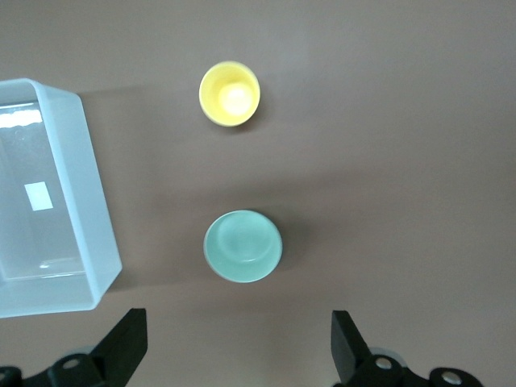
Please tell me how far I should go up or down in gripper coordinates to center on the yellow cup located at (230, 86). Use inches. 7.9 inches up
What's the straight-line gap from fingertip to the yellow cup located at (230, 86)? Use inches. Around 14.9 inches
